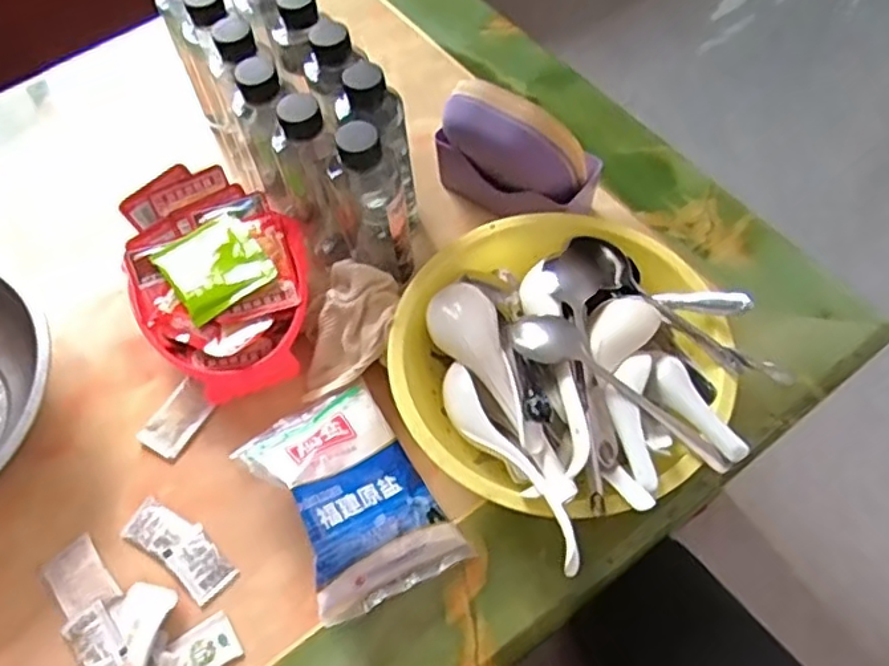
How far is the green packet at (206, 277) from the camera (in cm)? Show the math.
Opposite edges: (173, 292), (257, 238)
Physical span across the line of sight ≈ 8.3 cm
Span in pixels = √((257 - 173)² + (292 - 238)²) = 100 px
Focal length ≈ 760 px
Depth = focal length · physical span / span in pixels = 760 · 8.3 / 100 = 63.1 cm
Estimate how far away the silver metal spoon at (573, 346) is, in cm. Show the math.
Opposite edges: (507, 329), (730, 463)
Physical span across the line of sight ≈ 18.8 cm
Span in pixels = √((730 - 507)² + (463 - 329)²) = 260 px
Depth = focal length · physical span / span in pixels = 760 · 18.8 / 260 = 55.0 cm
